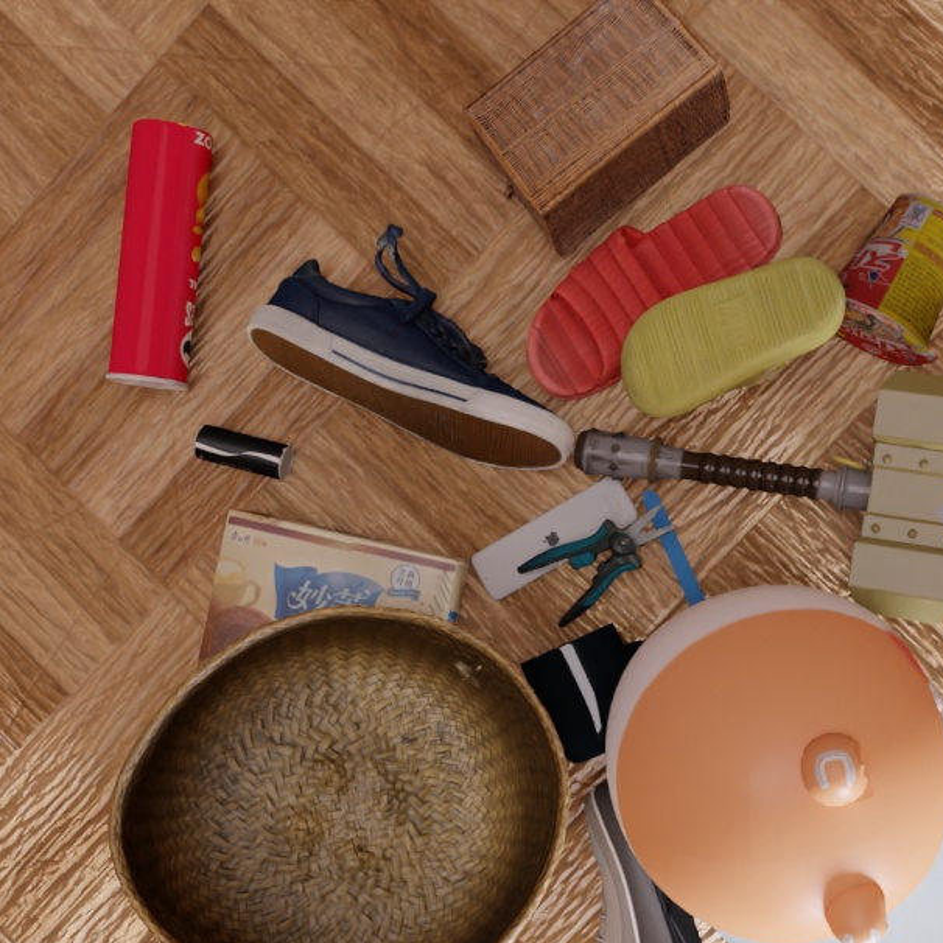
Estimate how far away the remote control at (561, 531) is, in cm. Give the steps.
Edges: (479, 581), (627, 492)
Actual size across the view ≈ 14.8 cm
Apparent size = √((627 − 479)² + (581 − 492)²) = 173 px
Focal length ≈ 1430 px
Depth = focal length × actual size / apparent size = 1430 × 14.8 / 173 = 122.3 cm
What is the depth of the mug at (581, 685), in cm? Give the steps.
Edges: (548, 650), (602, 755)
Actual size across the view ≈ 9.8 cm
Apparent size = √((602 − 548)² + (755 − 650)²) = 118 px
Depth = focal length × actual size / apparent size = 1430 × 9.8 / 118 = 118.8 cm
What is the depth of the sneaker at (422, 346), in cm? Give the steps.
Edges: (250, 321), (572, 450)
Actual size across the view ≈ 29.2 cm
Apparent size = √((572 − 250)² + (450 − 321)²) = 347 px
Depth = focal length × actual size / apparent size = 1430 × 29.2 / 347 = 120.3 cm
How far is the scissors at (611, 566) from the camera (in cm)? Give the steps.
Edges: (518, 572), (671, 527)
Actual size across the view ≈ 13.3 cm
Apparent size = √((671 − 518)² + (572 − 527)²) = 159 px
Depth = focal length × actual size / apparent size = 1430 × 13.3 / 159 = 119.6 cm
